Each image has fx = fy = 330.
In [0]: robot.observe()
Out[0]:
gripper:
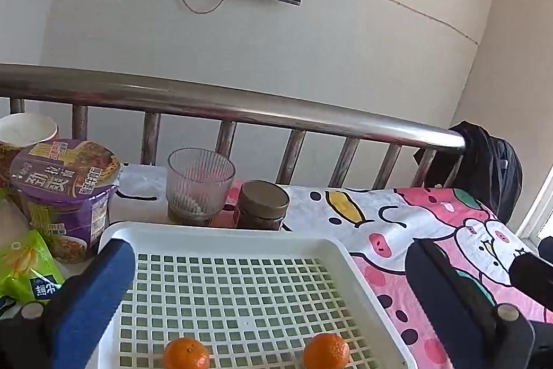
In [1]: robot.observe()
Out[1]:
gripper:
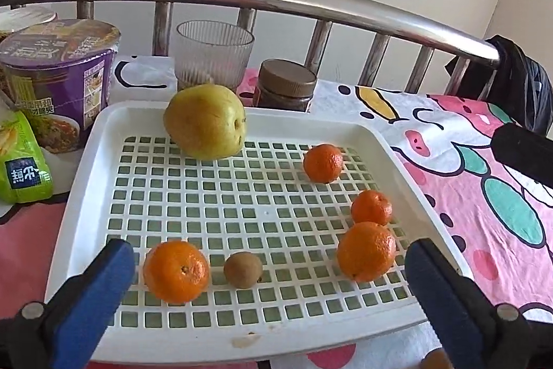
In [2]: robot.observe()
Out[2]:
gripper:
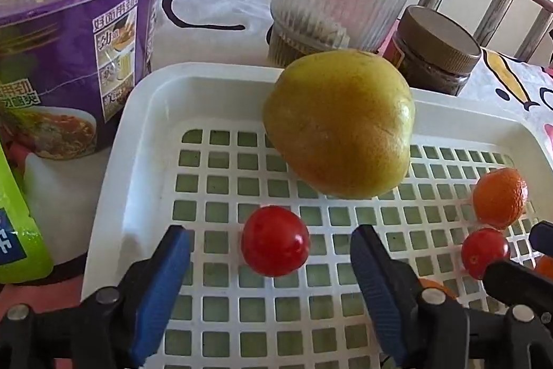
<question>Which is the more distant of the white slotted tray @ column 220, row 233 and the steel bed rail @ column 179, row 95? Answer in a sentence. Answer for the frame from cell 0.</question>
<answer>Between the white slotted tray @ column 220, row 233 and the steel bed rail @ column 179, row 95, the more distant from the lens is the steel bed rail.</answer>
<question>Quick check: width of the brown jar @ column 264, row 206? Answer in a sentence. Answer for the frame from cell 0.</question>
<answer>The breadth of the brown jar @ column 264, row 206 is about 6.8 centimetres.</answer>
